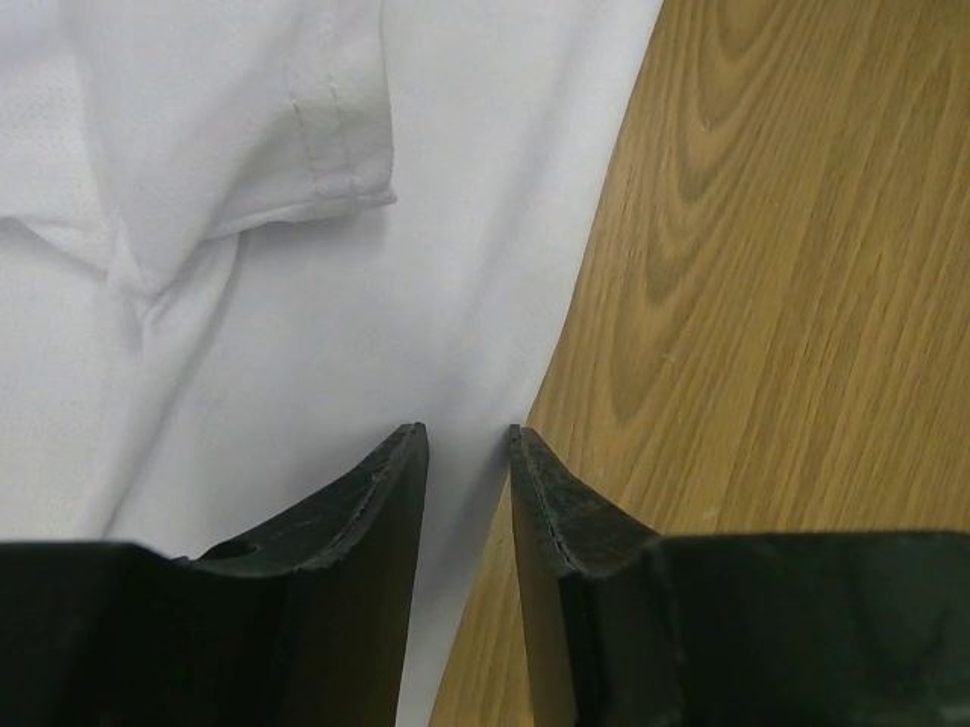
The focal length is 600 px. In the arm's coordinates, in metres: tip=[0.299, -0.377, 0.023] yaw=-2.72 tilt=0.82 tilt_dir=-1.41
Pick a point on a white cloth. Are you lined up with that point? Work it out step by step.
White cloth: at (278, 349)
Where the gripper would land, going straight down: (461, 432)
Offset right in the picture ≈ -0.044 m
Offset up in the picture ≈ 0.023 m
Picture right, in the arm's axes = (cos(yaw), sin(yaw)) = (cos(-2.72), sin(-2.72)) = (-0.912, -0.409)
Picture up, in the arm's axes = (-sin(yaw), cos(yaw)) = (0.409, -0.912)
Move = offset right · picture right + offset up · picture up = -0.044 · (-0.912, -0.409) + 0.023 · (0.409, -0.912) = (0.050, -0.003) m
New position = tip + move = (0.299, -0.377) + (0.050, -0.003) = (0.349, -0.380) m
Length of the move = √(0.050² + (-0.003)²) = 0.050 m
Lined up (within 0.02 m)? 0.050 ≥ 0.02, so no
